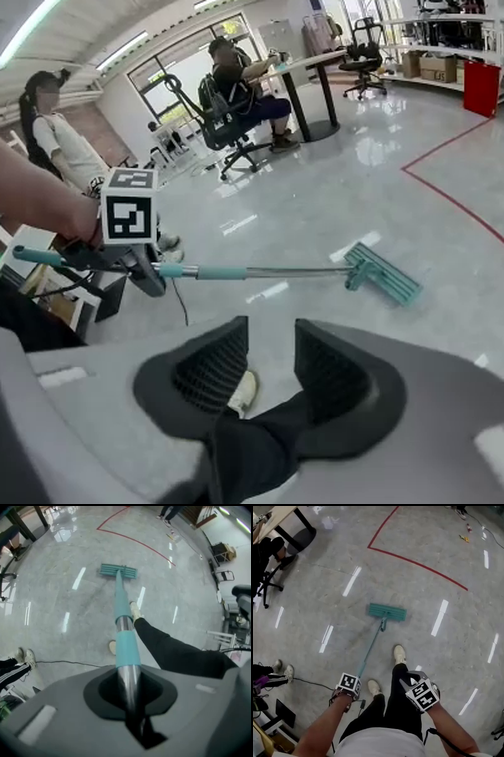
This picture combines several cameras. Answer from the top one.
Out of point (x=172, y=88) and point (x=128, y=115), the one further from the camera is point (x=128, y=115).
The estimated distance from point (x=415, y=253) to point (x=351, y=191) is 52.6 centimetres.
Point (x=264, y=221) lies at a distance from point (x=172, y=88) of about 133.6 centimetres.
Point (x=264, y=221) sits 117.7 centimetres from the camera.
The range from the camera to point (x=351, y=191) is 98.6 centimetres.
